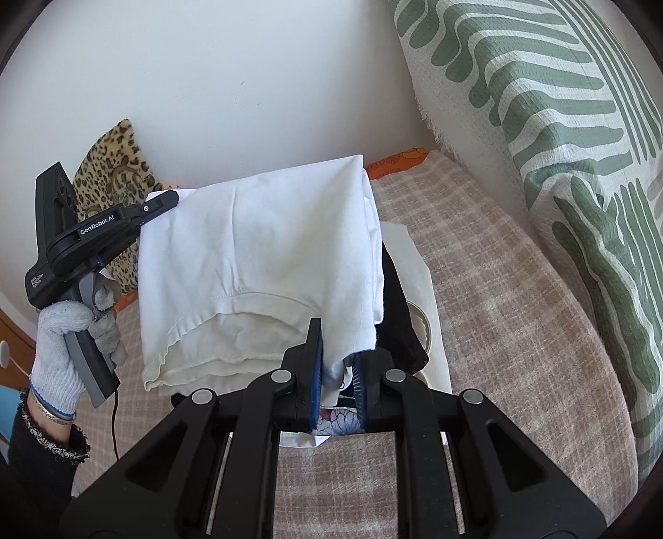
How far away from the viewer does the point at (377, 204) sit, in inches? About 14.3 in.
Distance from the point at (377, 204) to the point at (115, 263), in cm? About 67.4 cm.
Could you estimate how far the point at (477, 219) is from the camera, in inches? About 10.3 in.
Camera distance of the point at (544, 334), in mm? About 155 mm.
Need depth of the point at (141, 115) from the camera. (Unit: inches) About 13.8 in.
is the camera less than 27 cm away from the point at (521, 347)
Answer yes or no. Yes.
